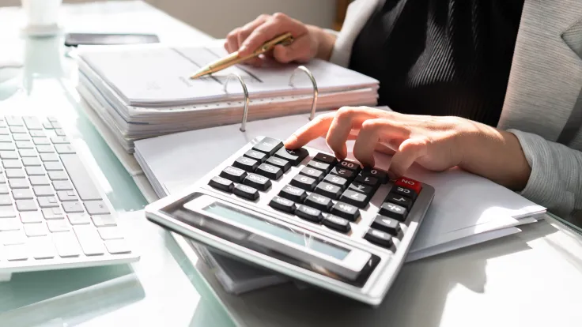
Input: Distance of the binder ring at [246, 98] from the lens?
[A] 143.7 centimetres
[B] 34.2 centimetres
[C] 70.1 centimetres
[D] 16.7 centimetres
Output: [C] 70.1 centimetres
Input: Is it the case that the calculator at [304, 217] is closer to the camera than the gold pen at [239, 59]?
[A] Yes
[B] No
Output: [A] Yes
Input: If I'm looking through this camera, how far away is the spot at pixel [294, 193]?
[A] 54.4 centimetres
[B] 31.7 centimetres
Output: [A] 54.4 centimetres
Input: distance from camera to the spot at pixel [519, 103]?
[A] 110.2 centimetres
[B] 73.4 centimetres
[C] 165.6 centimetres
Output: [B] 73.4 centimetres
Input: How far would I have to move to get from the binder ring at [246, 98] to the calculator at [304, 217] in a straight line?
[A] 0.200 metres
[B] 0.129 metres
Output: [A] 0.200 metres
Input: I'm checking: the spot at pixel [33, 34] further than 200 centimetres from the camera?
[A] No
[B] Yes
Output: [A] No
